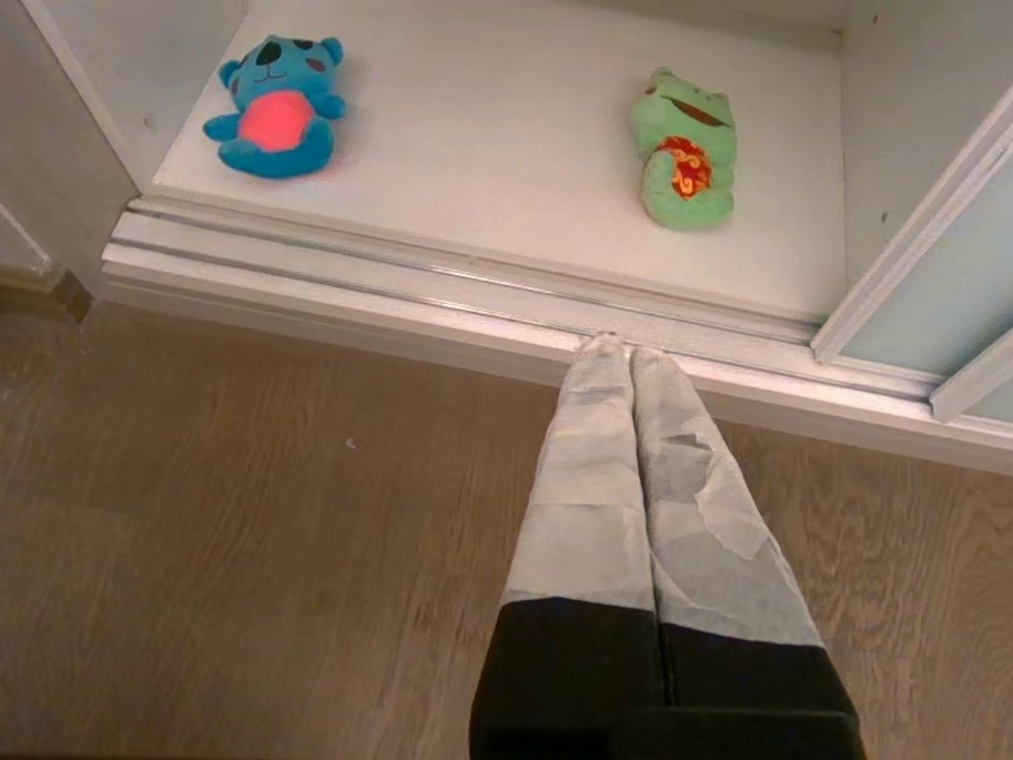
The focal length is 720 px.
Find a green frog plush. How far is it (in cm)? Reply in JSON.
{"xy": [681, 114], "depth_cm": 77.0}
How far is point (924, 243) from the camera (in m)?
0.575
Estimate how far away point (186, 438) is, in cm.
73.3
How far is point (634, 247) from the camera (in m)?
0.791
